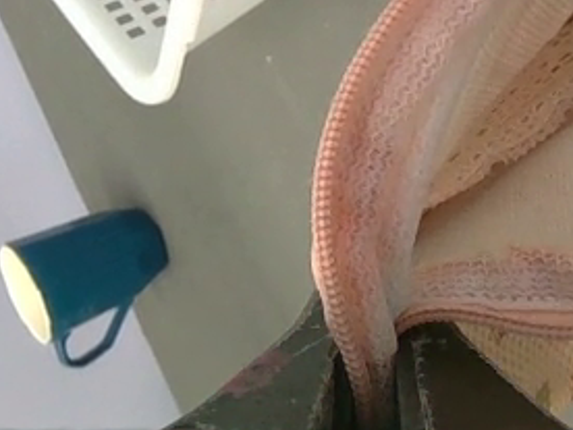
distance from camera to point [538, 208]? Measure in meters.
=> ~0.123 m
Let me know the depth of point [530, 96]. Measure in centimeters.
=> ~13.4 cm
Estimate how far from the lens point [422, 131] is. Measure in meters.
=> ~0.109 m
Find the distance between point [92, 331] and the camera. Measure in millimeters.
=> ~799 mm
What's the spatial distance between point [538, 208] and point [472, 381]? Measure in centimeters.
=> ~4.3 cm
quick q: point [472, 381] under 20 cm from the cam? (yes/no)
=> Yes
